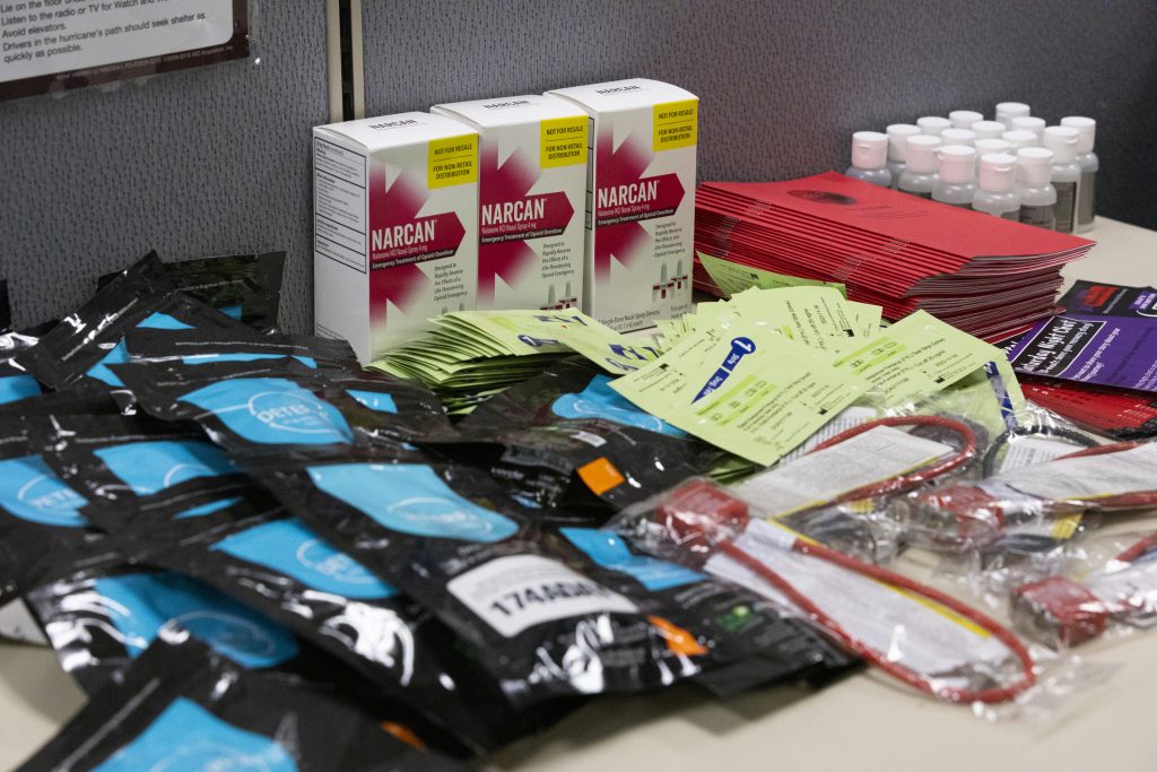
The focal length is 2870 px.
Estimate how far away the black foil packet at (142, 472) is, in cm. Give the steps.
Endpoints: (50, 465), (238, 467)
True span ≈ 8.2 cm
Span in the image = √((238 − 50)² + (467 − 465)²) = 188 px
Distance = focal length × true span ÷ span in the image = 2870 × 8.2 ÷ 188 = 125.2 cm
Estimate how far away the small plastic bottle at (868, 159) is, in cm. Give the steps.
Endpoints: (870, 131), (870, 183)
True span ≈ 2.9 cm
Span in the image = 183 − 131 = 52 px
Distance = focal length × true span ÷ span in the image = 2870 × 2.9 ÷ 52 = 160.1 cm
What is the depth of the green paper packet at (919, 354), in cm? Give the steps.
Endpoints: (857, 403), (975, 337)
True span ≈ 6.6 cm
Span in the image = √((975 − 857)² + (403 − 337)²) = 135 px
Distance = focal length × true span ÷ span in the image = 2870 × 6.6 ÷ 135 = 140.3 cm
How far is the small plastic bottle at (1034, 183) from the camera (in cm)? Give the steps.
Endpoints: (1037, 146), (1038, 227)
True span ≈ 4.5 cm
Span in the image = √((1038 − 1037)² + (227 − 146)²) = 81 px
Distance = focal length × true span ÷ span in the image = 2870 × 4.5 ÷ 81 = 159.4 cm
